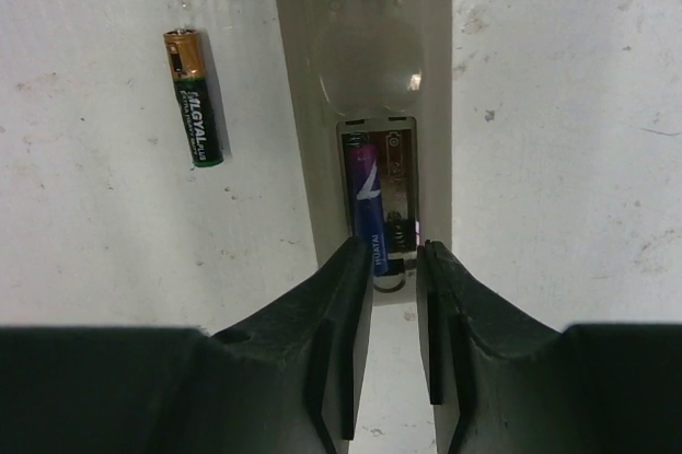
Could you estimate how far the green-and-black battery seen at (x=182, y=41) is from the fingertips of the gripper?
About 8.8 centimetres

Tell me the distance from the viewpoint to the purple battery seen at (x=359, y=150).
About 14.4 centimetres

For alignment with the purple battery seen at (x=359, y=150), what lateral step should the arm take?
1.0 centimetres to the left

